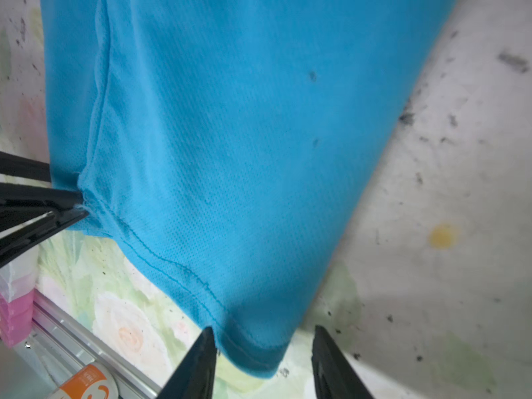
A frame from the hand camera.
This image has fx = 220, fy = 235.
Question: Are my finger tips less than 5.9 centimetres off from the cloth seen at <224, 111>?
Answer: No

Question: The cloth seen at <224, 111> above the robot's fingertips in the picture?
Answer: Yes

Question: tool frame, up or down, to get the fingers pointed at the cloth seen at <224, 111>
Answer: Up

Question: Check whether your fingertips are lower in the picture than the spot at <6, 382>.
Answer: No

